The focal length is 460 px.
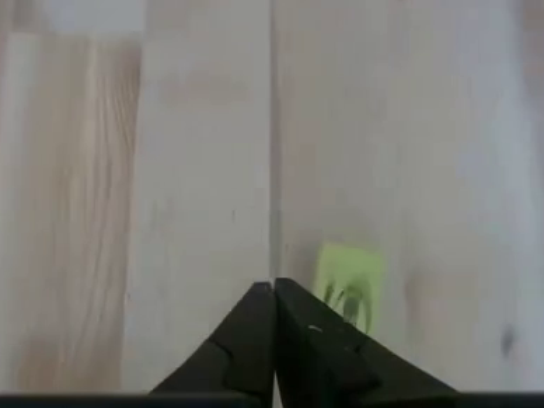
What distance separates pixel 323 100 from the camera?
153mm

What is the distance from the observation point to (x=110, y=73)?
5.60 inches

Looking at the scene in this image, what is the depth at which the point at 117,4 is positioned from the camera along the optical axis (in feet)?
0.488

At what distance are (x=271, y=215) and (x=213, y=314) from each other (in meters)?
0.035

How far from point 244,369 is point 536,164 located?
141 mm

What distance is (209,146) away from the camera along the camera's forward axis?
0.142 meters

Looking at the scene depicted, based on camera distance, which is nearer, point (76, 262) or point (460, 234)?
point (76, 262)

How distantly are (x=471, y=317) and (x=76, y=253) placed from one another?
0.121 metres

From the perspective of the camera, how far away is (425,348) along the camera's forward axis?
0.457 feet

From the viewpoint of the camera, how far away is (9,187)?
0.129 m

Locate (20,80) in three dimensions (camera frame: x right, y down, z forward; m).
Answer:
(-0.079, -0.039, 0.137)

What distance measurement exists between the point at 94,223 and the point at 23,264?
0.92 inches

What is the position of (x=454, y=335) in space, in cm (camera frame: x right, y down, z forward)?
(5.5, 4.0, 14.1)

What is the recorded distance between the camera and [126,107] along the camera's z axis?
14.1 centimetres

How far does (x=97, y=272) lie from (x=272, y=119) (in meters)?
0.072

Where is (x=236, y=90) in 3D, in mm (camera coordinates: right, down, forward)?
(-12, -37, 148)

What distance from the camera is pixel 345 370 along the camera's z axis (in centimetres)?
6.4

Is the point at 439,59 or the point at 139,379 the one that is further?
the point at 439,59

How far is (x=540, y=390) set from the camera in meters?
0.142

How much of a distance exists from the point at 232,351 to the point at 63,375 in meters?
0.079

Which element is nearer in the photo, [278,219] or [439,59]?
[278,219]
